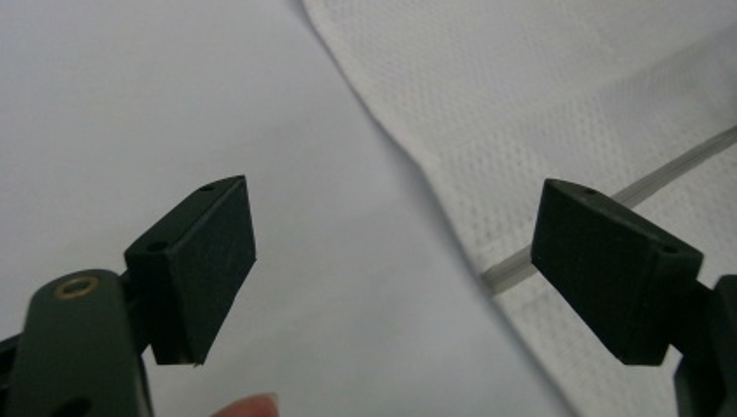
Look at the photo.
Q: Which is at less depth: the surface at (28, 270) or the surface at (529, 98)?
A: surface at (28, 270)
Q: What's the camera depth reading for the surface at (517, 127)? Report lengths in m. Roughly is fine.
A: 0.23
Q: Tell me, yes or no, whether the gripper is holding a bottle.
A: No, it isn't.
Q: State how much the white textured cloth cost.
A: I can't tell the cloth's price from a photo.
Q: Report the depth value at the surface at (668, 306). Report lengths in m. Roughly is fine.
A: 0.07
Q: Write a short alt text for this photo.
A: Dark gripper jaws above white fabric with a grey stripe
